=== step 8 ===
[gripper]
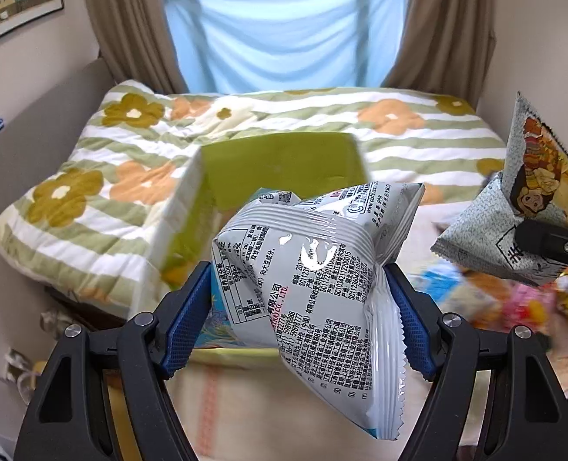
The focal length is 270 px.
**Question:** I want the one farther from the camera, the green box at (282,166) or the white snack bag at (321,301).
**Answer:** green box

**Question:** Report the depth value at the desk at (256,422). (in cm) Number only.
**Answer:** 25.1

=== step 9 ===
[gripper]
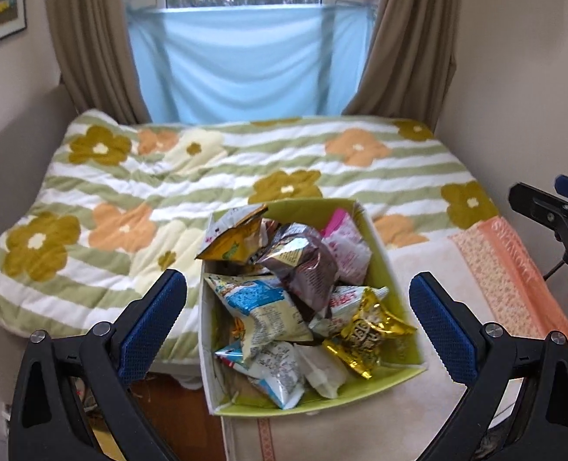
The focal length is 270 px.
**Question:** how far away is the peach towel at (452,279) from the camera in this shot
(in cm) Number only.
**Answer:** 46.0

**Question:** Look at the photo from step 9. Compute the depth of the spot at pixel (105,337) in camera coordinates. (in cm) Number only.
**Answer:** 7.2

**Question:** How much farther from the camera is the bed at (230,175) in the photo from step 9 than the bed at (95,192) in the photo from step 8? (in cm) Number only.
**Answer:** 26.4

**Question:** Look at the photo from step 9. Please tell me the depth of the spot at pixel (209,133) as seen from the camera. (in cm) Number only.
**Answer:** 108.9

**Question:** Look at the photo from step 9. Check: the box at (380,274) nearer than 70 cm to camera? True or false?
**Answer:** true

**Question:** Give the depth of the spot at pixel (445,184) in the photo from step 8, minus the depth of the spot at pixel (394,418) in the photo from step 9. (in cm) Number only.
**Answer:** 41.4

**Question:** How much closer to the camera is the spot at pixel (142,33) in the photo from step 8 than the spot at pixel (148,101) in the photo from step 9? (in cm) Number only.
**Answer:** 28.6

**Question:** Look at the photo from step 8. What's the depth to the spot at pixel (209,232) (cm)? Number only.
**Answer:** 41.8

